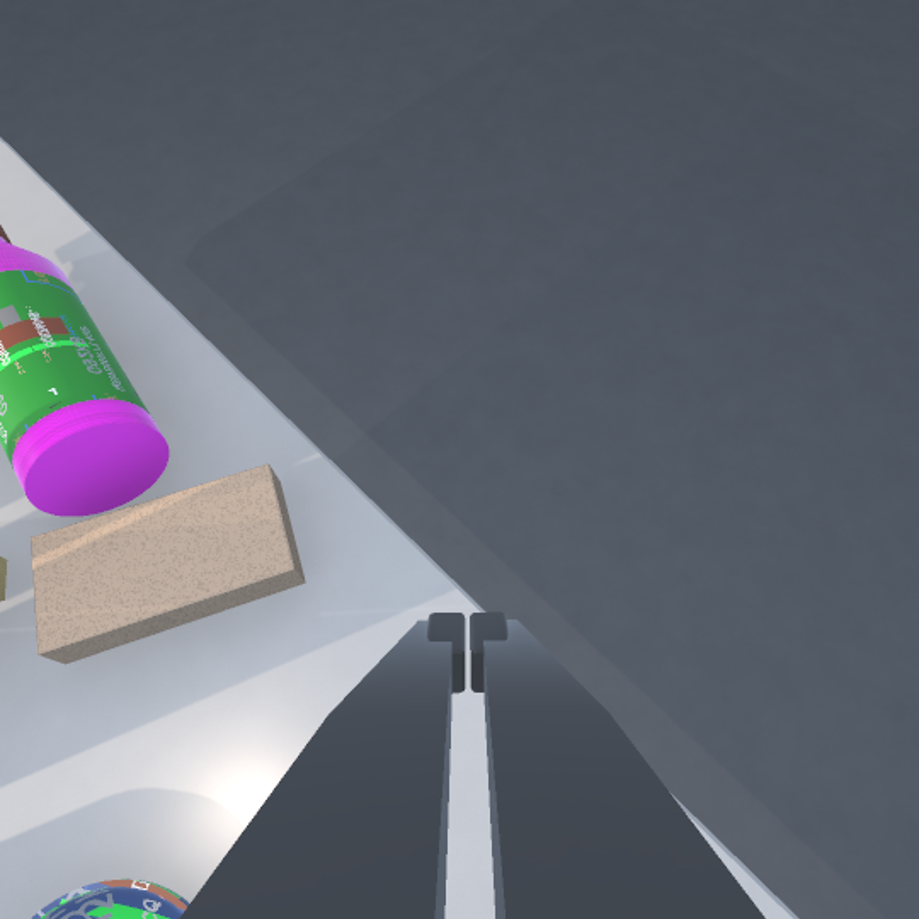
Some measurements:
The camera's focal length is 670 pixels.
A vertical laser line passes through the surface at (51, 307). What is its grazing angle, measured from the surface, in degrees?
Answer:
47
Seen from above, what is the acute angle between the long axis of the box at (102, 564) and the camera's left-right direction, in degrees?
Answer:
19
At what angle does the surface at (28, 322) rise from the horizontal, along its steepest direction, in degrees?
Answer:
18
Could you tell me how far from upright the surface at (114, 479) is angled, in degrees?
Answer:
0
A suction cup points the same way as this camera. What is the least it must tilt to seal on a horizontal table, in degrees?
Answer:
28
